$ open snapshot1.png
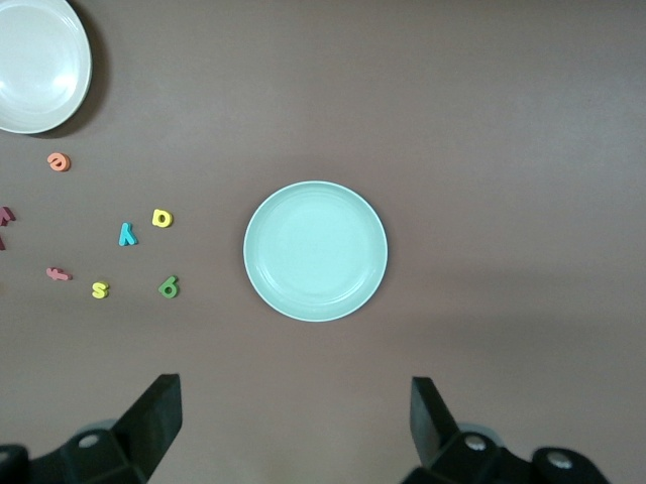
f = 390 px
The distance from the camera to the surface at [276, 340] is 59.2 cm.
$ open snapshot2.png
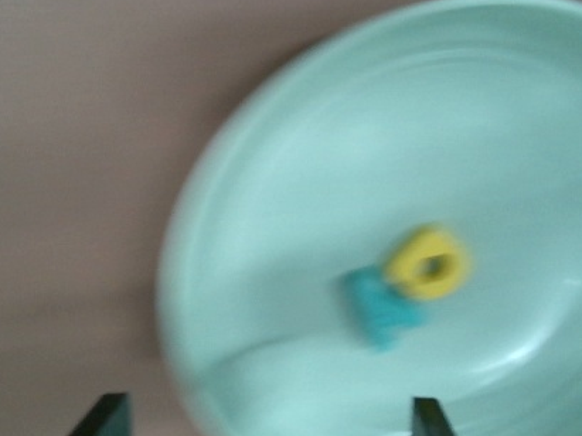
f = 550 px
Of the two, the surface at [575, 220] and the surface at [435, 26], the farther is the surface at [575, 220].
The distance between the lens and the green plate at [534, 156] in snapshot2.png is 19.4 cm.
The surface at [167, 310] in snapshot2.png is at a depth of 20.8 cm.
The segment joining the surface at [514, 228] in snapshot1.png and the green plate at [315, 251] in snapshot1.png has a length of 28.2 cm.
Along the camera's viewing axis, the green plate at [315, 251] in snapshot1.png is 56.0 cm out.
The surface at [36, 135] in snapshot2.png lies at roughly 18.0 cm from the camera.
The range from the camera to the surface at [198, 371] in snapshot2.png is 18.9 cm.
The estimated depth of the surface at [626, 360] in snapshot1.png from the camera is 57.2 cm.
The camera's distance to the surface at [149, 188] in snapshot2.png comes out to 19.0 cm.
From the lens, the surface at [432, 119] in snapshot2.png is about 18.5 cm away.
